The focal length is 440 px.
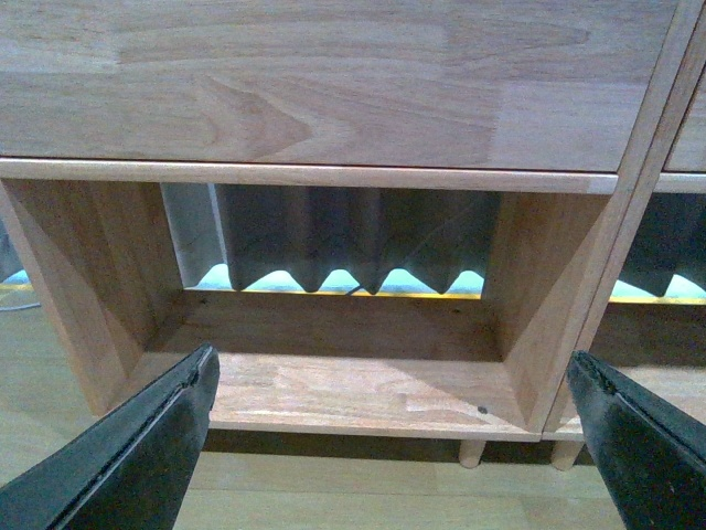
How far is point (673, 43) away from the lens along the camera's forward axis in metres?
0.33

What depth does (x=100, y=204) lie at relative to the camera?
21.66 inches

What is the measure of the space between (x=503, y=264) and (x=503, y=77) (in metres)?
0.37

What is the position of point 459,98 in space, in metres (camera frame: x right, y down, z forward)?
(0.086, -0.139, 0.354)

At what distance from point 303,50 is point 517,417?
20.34 inches

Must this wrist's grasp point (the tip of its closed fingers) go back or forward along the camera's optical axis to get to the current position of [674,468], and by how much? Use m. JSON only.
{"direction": "back", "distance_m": 0.029}

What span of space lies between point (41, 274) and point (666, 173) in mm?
622

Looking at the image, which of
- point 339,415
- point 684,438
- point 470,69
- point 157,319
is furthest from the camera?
point 157,319

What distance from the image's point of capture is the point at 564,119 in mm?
359

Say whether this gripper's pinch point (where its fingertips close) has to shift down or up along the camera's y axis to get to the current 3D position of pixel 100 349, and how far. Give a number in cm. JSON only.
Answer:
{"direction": "down", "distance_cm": 8.2}

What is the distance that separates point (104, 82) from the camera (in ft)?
1.18

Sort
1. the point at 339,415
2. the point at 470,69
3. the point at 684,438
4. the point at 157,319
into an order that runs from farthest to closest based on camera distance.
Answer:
the point at 157,319 > the point at 339,415 > the point at 470,69 > the point at 684,438

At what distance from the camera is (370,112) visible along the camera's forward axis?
1.188ft

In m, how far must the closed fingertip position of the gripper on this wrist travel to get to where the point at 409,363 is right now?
0.60

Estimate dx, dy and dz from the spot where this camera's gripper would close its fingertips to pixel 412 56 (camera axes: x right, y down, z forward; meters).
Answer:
(0.037, -0.187, 0.237)

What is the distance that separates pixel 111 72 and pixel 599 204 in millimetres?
439

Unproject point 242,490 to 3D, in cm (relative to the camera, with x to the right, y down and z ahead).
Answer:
(-17.3, 34.3, 68.3)

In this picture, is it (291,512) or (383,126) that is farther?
(291,512)

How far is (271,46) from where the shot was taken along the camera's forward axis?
1.118 ft

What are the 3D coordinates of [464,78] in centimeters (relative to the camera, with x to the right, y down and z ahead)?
(8.8, -15.1, 34.5)

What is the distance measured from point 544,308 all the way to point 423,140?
0.28m

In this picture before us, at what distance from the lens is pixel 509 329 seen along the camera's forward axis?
0.64 m

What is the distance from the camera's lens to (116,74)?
35.7 cm

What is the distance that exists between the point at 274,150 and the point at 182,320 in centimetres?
49.6

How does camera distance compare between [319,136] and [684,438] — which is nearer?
[684,438]

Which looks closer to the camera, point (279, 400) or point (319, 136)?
point (319, 136)

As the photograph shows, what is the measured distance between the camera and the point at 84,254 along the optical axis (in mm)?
525
